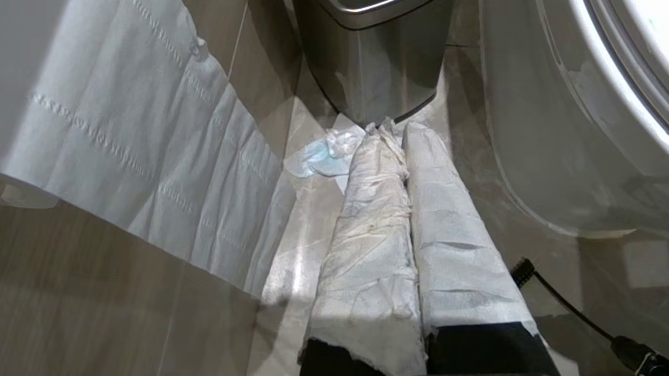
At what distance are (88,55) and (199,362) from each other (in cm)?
43.5

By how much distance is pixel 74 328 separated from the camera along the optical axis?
0.317 metres

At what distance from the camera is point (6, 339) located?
263 millimetres

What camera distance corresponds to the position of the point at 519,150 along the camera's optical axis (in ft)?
2.234

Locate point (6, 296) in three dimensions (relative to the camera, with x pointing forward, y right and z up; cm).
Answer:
(26.0, -17.2, -5.7)

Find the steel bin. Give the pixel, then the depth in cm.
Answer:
[376, 36], 57.3 cm

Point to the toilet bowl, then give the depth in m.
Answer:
(545, 140), 0.590 m

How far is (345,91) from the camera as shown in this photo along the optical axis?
2.361ft

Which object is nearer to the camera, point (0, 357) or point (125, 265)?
point (0, 357)

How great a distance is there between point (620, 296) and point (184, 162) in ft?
2.096

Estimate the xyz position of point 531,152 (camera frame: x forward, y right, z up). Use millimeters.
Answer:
(645, 271, 48)

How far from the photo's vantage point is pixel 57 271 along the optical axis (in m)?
0.295

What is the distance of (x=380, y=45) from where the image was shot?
0.596 meters

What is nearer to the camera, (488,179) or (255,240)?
(255,240)

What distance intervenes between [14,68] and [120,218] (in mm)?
71

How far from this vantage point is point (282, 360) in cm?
69.5

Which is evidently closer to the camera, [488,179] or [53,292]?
[53,292]

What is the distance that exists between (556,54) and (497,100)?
0.332 metres

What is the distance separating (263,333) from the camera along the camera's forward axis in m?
0.706
